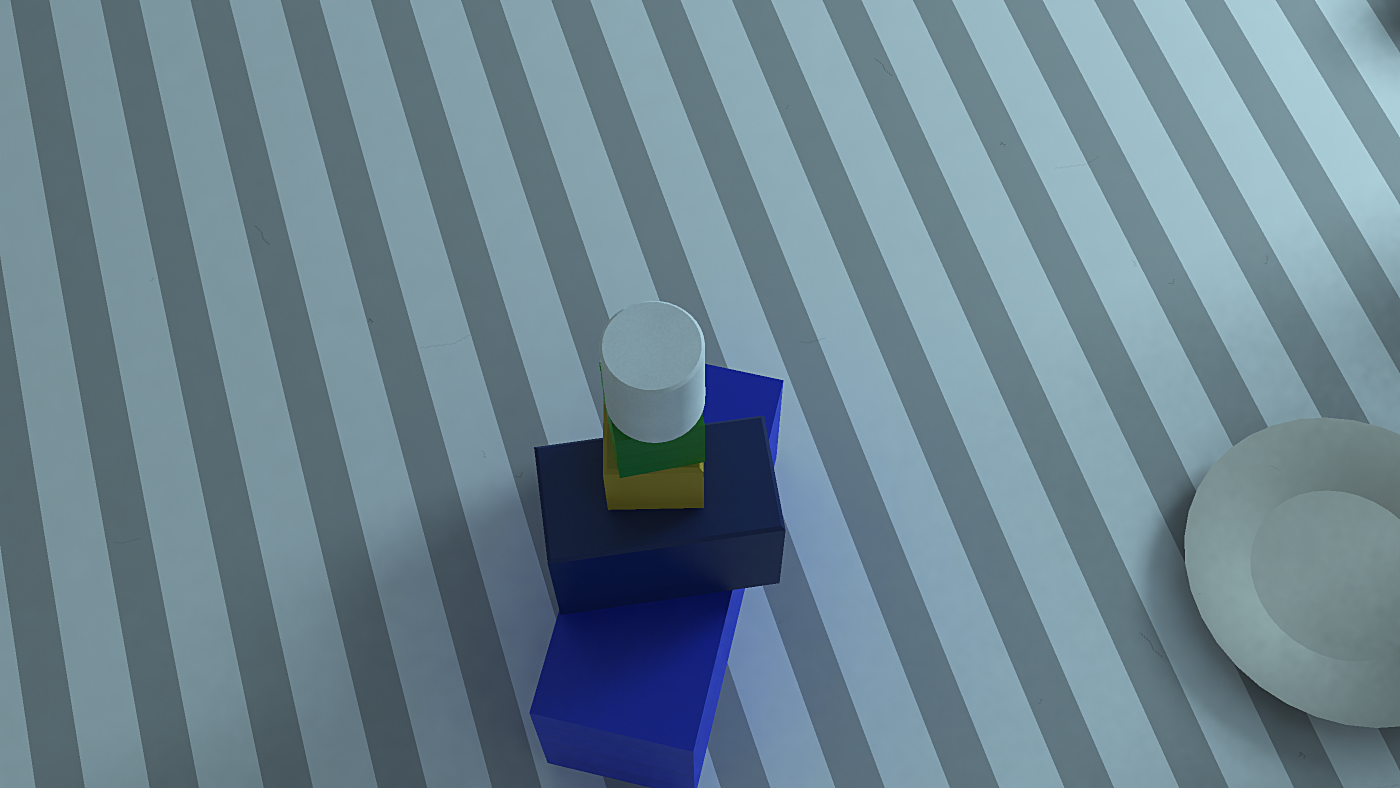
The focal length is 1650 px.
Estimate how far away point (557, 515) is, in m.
0.592
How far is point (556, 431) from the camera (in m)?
0.758
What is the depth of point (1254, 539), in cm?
72.8
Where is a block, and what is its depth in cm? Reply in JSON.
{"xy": [662, 540], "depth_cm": 58.7}
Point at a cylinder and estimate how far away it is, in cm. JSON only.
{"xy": [653, 371], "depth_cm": 50.3}
